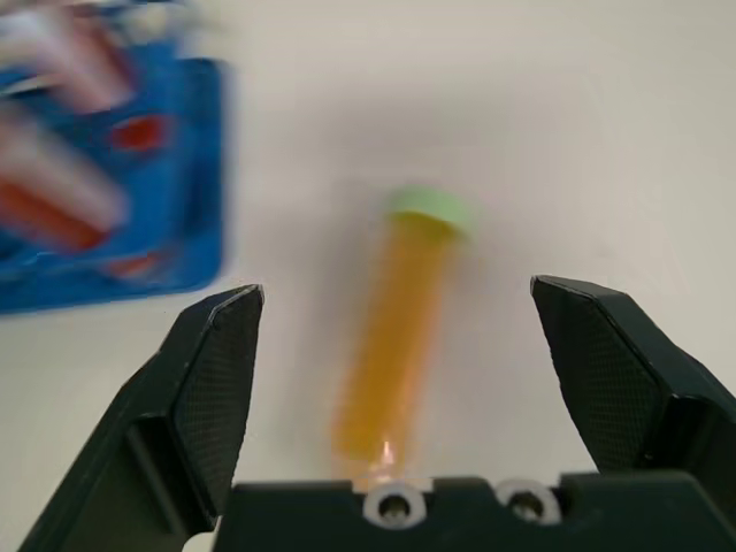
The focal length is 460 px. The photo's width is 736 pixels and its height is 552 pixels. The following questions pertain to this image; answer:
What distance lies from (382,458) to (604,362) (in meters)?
0.097

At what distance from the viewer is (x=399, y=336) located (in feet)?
0.522

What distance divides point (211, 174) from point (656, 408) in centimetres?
19.2

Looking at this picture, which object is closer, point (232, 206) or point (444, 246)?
point (444, 246)

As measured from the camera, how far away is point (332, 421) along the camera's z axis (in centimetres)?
16.5

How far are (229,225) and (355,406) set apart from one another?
4.09 inches

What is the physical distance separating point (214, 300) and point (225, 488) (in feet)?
0.107

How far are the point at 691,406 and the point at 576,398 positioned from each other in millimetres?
26

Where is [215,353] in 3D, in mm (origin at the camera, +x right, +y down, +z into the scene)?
(-24, 13, 74)

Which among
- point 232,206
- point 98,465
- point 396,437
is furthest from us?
point 232,206

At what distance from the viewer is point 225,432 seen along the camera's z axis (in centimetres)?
7.6

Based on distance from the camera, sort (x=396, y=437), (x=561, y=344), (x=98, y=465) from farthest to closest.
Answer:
(x=396, y=437) → (x=561, y=344) → (x=98, y=465)

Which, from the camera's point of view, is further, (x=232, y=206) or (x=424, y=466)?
(x=232, y=206)

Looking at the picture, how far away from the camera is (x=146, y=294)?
0.201 m

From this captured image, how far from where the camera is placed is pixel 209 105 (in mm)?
216

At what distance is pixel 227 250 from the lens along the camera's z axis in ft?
0.673

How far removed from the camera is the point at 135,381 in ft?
0.213

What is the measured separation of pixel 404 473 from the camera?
15.6 centimetres

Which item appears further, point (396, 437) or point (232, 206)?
point (232, 206)

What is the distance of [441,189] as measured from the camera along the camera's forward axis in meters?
0.191

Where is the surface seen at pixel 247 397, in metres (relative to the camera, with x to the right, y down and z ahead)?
(-0.023, 0.024, 0.091)

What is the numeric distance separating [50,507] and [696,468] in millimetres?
84

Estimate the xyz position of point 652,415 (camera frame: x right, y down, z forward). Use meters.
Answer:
(0.041, 0.020, 0.063)
